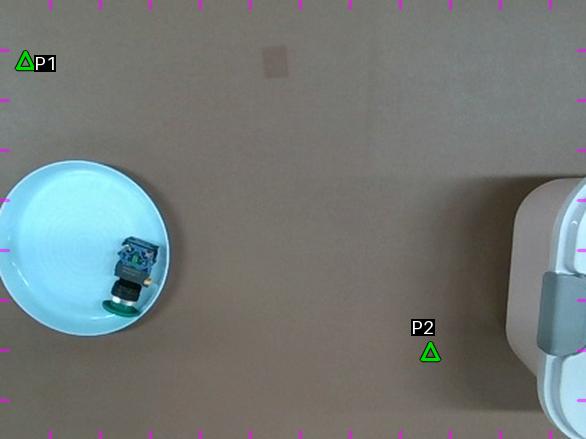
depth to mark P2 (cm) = 57.2
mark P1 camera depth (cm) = 52.2
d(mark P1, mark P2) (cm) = 51.9
